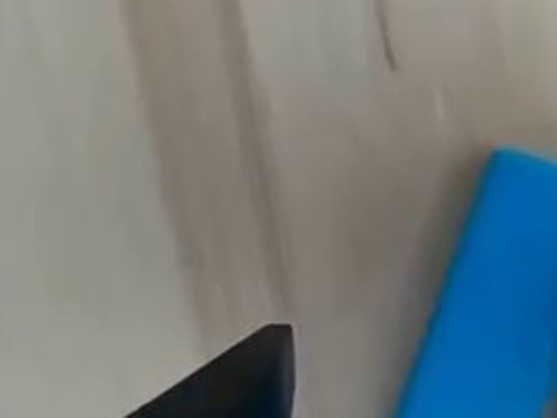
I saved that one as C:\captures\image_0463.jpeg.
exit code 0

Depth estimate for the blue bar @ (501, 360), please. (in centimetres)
11.4

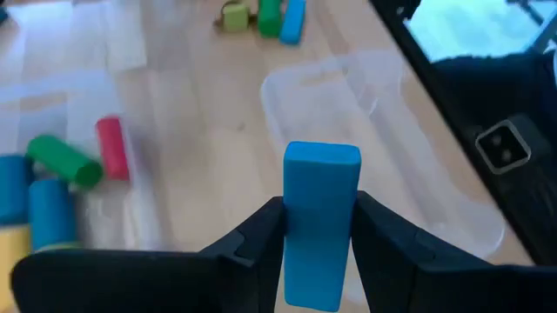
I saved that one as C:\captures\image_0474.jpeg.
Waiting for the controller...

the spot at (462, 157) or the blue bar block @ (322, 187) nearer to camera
blue bar block @ (322, 187)

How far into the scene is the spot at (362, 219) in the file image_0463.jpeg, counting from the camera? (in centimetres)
13.6

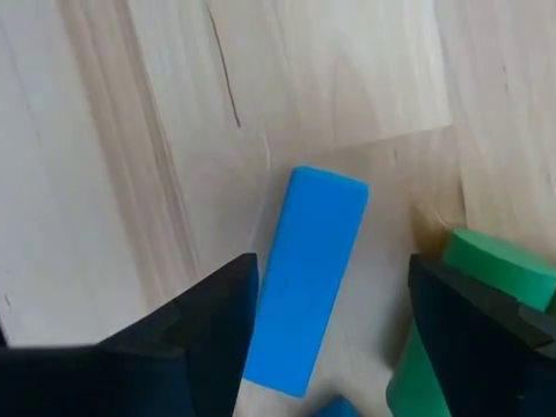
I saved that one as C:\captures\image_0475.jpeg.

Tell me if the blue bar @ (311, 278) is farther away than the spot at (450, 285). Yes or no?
yes

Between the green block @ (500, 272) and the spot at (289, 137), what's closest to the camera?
green block @ (500, 272)

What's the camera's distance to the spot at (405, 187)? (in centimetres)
12.4

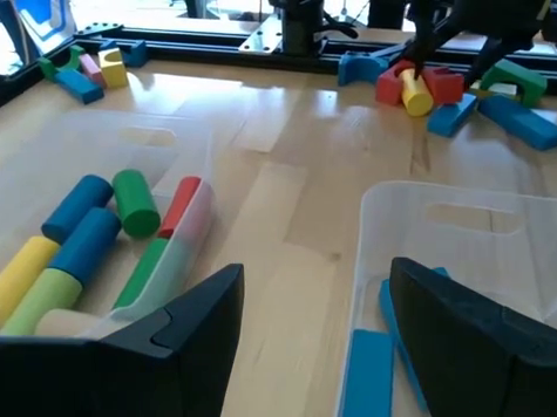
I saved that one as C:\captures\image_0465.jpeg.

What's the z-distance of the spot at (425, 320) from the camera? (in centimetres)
8.5

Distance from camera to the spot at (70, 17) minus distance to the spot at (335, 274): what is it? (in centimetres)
243.0

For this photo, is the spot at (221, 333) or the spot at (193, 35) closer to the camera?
spot at (221, 333)

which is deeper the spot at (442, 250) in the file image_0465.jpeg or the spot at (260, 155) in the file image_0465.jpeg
spot at (260, 155) in the file image_0465.jpeg

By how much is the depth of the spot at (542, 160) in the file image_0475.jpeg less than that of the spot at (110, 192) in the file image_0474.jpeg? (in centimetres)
16.6

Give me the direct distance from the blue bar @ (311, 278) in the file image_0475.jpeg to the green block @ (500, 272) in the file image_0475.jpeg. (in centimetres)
5.4

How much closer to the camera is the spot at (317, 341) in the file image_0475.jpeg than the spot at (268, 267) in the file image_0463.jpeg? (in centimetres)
2.2

